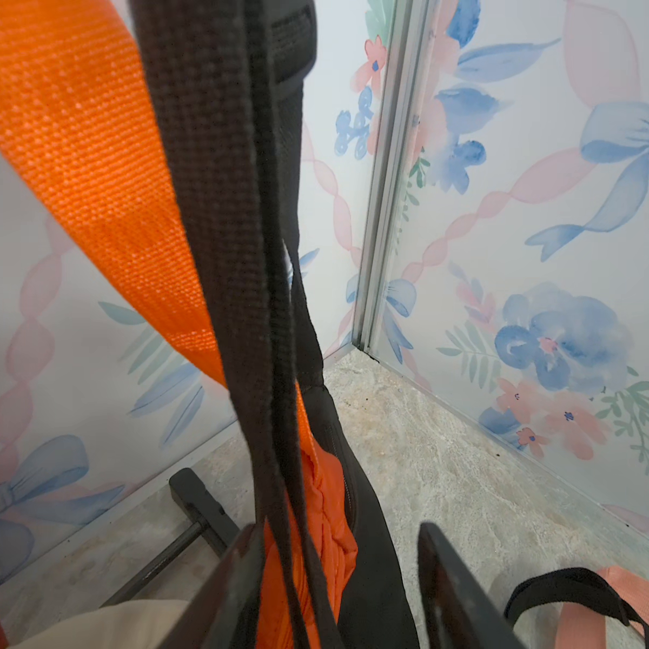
Would denying that the black strap located at (571, 584) is to the left of the wide orange woven strap located at (37, 68) be a mistake?
no
To drag a selection box from the center of the black strap located at (571, 584) to the center of the wide orange woven strap located at (37, 68) in top-origin pixel coordinates, would the y displacement be negative or positive?
negative
Which half of a non-mirrored copy of this photo contains the wide orange woven strap located at (37, 68), left or right?
left
